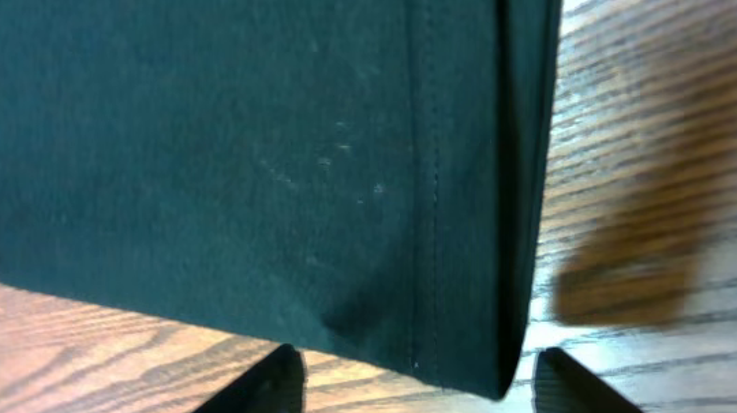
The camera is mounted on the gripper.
the black garment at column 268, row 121 forward offset from the jaw tips along the approach axis	34 mm.
side offset from the fingertips to the black garment	Left: 36 mm.
